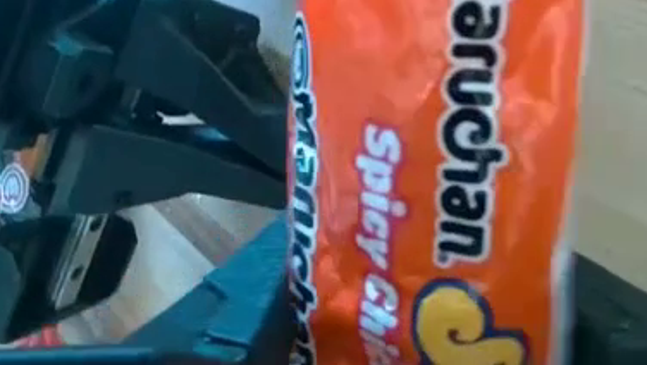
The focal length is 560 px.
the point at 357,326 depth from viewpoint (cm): 6.8
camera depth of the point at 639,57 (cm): 11.6
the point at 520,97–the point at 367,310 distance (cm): 3.0
